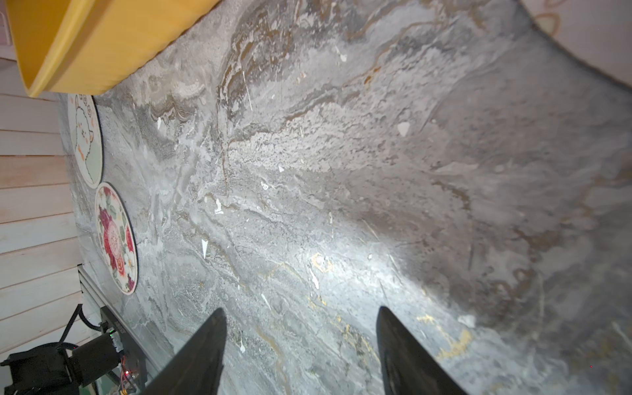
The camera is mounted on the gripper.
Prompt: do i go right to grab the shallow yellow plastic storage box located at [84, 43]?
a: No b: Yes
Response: a: No

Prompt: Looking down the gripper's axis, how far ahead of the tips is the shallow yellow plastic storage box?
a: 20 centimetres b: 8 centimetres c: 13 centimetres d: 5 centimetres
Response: c: 13 centimetres

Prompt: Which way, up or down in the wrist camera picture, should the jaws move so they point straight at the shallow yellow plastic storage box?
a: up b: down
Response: a: up

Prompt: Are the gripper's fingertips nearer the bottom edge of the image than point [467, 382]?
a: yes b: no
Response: b: no

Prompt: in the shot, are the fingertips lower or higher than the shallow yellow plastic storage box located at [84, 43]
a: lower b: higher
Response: a: lower

